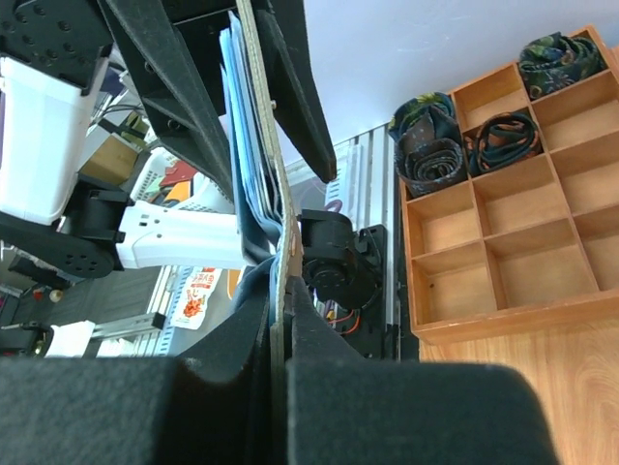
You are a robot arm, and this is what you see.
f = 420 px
Is it more than 50 centimeters from the camera to the surface at (149, 163)? True or false? Answer: true
From where this photo was taken, how far away is the surface at (324, 17) in cm? Number only. Answer: 57.2
Which is nearer to us in this shot, the surface at (344, 331) or the surface at (205, 350)? Answer: surface at (205, 350)
If you measured straight from the surface at (462, 203) to the surface at (324, 17) with a ruler, what would you get in cm? Number only. Answer: 31.6
In this image, which is closer: the surface at (386, 205) or the surface at (462, 203)? Answer: surface at (462, 203)
Estimate, in the real 3D scene, the distance from the surface at (617, 345) to the surface at (149, 163). (Unit: cm) Number only. Answer: 103.5
Camera-to-surface at (617, 345) range in cm? Number only. Answer: 37.1
